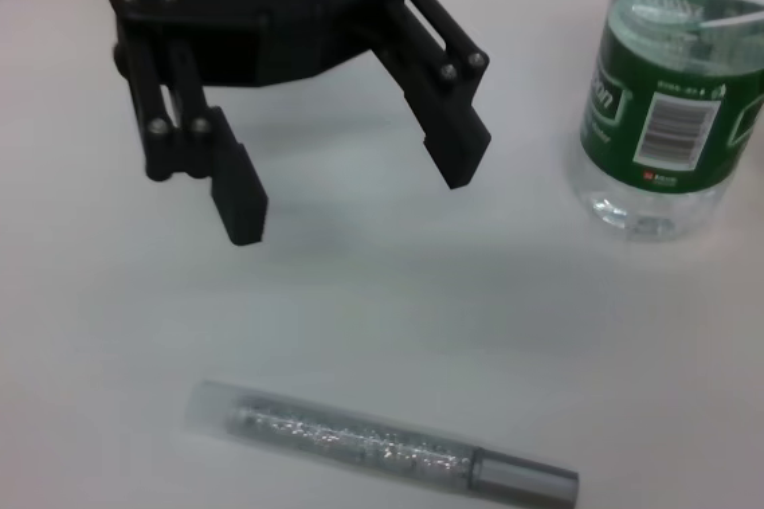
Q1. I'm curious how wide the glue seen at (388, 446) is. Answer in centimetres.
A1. About 1.6 cm across.

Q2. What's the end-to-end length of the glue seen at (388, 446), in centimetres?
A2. Best guess, 13.1 cm.

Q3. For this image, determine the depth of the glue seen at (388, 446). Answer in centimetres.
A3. Estimated at 26.0 cm.

